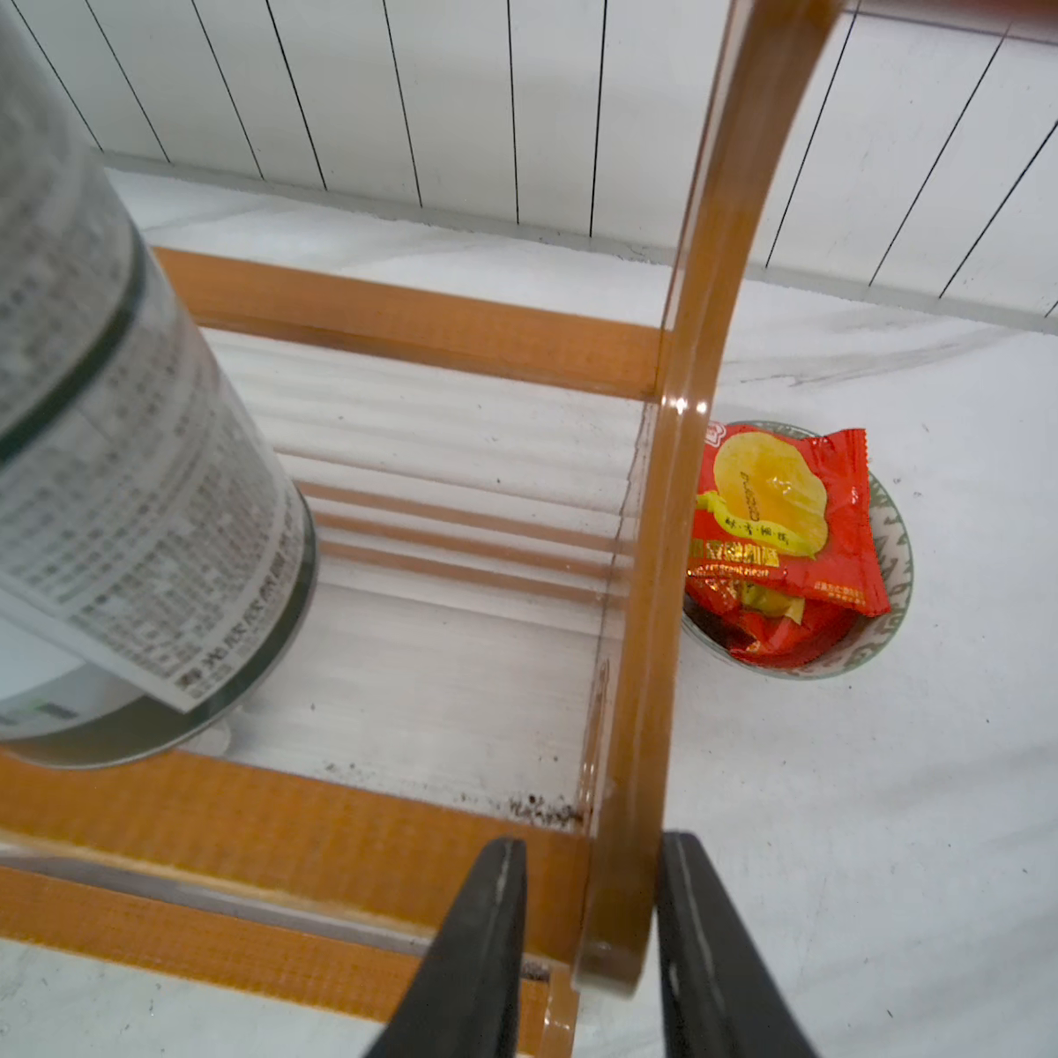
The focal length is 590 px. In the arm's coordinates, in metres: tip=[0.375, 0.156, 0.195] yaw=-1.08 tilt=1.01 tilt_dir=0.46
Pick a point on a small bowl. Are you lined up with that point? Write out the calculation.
Small bowl: pixel (897, 585)
Going straight down, the gripper lands at: (592, 867)
Gap right in the image: about 0.144 m
Gap up in the image: about 0.112 m
Image right, in the arm's axes = (cos(yaw), sin(yaw)) = (cos(-1.08), sin(-1.08)) = (0.471, -0.882)
Image up, in the arm's axes = (-sin(yaw), cos(yaw)) = (0.882, 0.471)
Move = gap right * image right + gap up * image up = 0.144 * (0.471, -0.882) + 0.112 * (0.882, 0.471) = (0.167, -0.074) m
New position = tip + move = (0.375, 0.156) + (0.167, -0.074) = (0.542, 0.082) m
Distance to move = sqrt(0.167^2 + (-0.074)^2) = 0.183 m
Lined up (within 0.02 m)? 0.183 >= 0.02, so no
